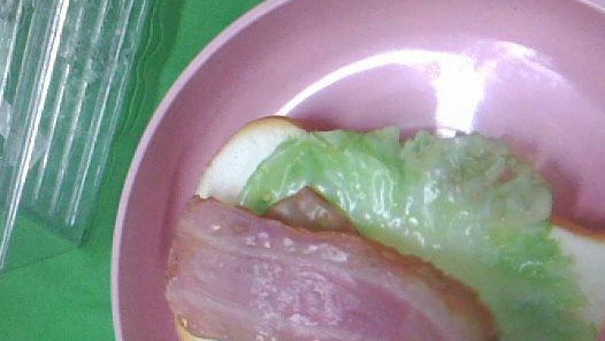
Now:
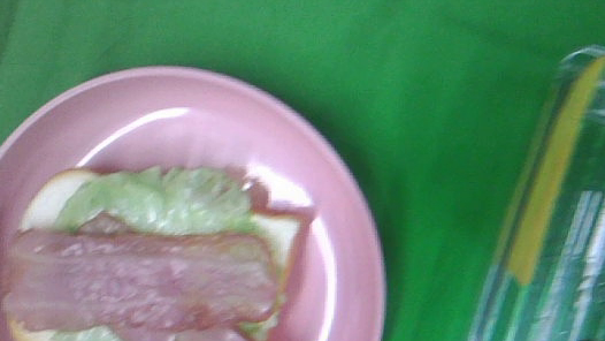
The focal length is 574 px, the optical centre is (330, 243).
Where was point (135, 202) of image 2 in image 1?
[355, 178]
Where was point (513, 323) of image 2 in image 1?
out of view
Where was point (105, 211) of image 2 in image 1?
[310, 186]
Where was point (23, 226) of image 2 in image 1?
[201, 190]
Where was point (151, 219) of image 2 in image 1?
[376, 209]
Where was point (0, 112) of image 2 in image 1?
[193, 26]
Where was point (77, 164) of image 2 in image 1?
[280, 110]
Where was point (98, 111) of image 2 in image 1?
[320, 29]
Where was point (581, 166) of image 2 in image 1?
out of view
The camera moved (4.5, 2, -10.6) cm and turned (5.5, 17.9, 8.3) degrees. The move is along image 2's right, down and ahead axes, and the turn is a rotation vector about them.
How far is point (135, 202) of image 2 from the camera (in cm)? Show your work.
Same point in image 1: (355, 178)
Lens distortion: small
With the camera's turn undone = (355, 178) rotated by (-5.5, -17.9, -8.3) degrees = (167, 243)
Disparity in y = 243 - 202 = 41 px
Pixels from centre = 243 - 243 = 0 px
Depth = (focal length * move down - pixels from centre * move ahead) / disparity = (574 * 2 - 0 * (-10.6)) / 41 = (1148 - 0) / 41 = 1148 / 41 = 28.0 cm
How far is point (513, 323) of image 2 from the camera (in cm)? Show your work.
Same point in image 1: out of view, so can't triangulate
Depth ~ 29.7 cm
